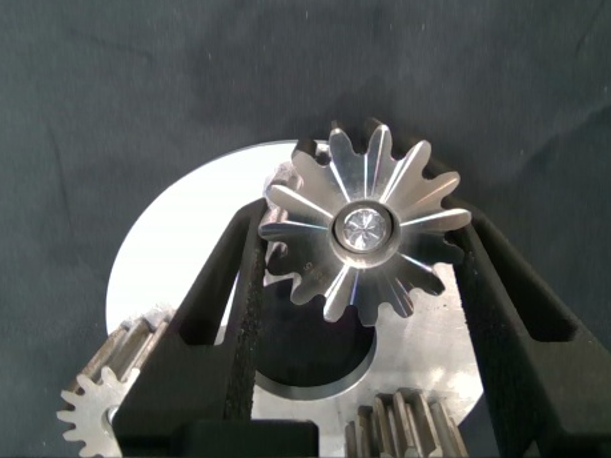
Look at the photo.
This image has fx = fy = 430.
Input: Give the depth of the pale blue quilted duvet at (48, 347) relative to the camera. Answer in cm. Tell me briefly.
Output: This photo doesn't show any pale blue quilted duvet.
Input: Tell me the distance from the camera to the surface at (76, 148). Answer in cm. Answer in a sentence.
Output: Measured from the camera, the surface at (76, 148) is 13.8 cm away.
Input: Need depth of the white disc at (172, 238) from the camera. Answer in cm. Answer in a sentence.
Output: Looking through the camera, the white disc at (172, 238) is about 13.7 cm away.
